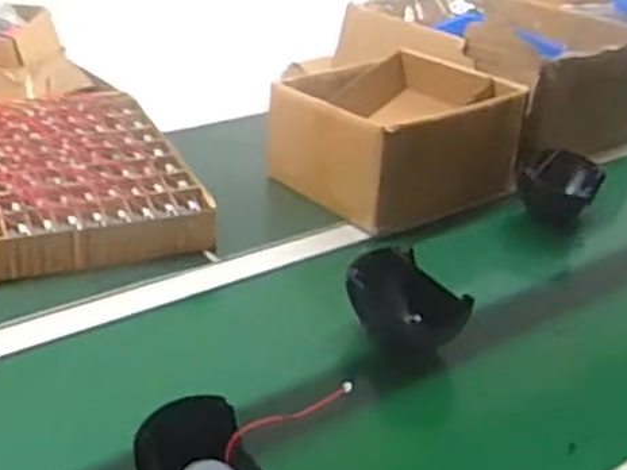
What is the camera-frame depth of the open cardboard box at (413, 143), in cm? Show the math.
Edge pixels: (267, 141), (519, 141)
Real size across the view ≈ 34.6 cm
Apparent size = 519 − 267 = 252 px
Focal length ≈ 790 px
Distance from the camera = focal length × real size / apparent size = 790 × 34.6 / 252 = 108.5 cm
